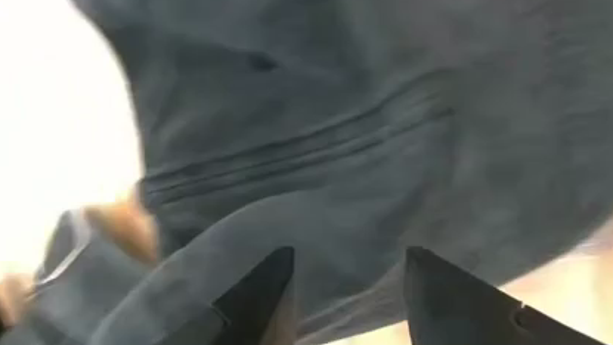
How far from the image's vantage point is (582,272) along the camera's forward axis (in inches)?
8.29

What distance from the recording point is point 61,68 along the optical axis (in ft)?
1.068

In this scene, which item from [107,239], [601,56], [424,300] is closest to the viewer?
[424,300]

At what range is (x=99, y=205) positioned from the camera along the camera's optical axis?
1.067 ft

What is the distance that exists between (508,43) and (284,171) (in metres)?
0.104

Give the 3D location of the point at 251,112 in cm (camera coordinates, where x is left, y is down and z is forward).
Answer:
(2.4, -2.6, 20.9)

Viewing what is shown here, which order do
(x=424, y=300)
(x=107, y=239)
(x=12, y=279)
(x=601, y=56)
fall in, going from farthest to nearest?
(x=12, y=279) → (x=107, y=239) → (x=601, y=56) → (x=424, y=300)

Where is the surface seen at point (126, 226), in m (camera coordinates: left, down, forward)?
(0.120, 0.036, 0.317)

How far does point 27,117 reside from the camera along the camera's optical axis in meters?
0.345

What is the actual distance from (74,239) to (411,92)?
24.7 centimetres

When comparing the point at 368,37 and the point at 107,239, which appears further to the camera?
the point at 107,239

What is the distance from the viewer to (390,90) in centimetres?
19.6

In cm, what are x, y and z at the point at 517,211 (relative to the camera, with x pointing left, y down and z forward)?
(-8.7, 1.6, 19.5)

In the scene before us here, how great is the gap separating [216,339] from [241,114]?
0.503ft

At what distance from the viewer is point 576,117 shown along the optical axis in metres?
0.189

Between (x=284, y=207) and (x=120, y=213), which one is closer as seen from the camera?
(x=284, y=207)

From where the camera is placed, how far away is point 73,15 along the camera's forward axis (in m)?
0.316

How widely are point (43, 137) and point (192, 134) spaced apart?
0.616 ft

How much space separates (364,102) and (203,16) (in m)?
0.082

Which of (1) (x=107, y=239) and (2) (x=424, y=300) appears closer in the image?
(2) (x=424, y=300)

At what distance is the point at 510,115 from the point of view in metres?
0.192

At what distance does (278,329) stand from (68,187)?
0.304 metres

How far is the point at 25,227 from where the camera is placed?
35.9 cm
